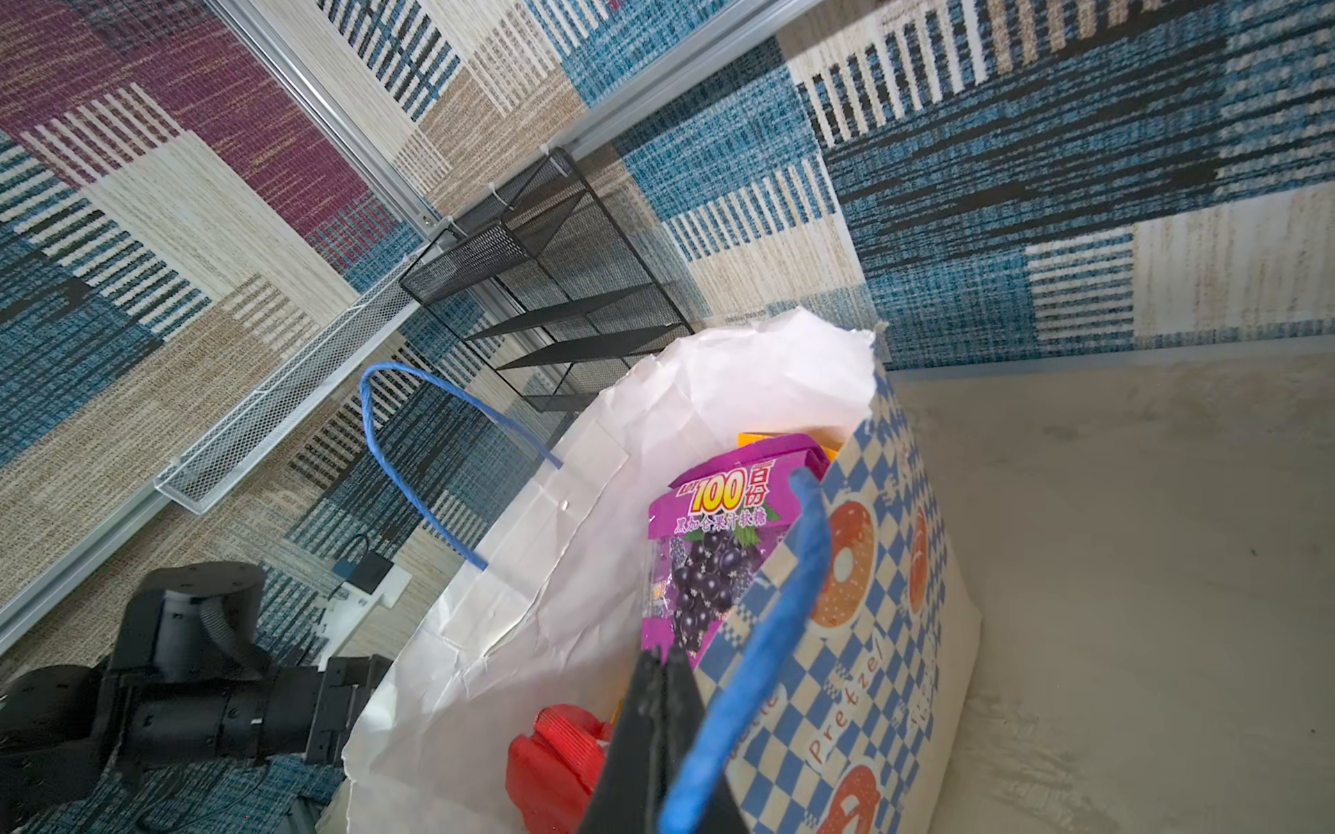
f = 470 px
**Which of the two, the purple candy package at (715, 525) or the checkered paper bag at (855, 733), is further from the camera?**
the purple candy package

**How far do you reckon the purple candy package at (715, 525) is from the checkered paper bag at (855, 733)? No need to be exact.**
13 centimeters

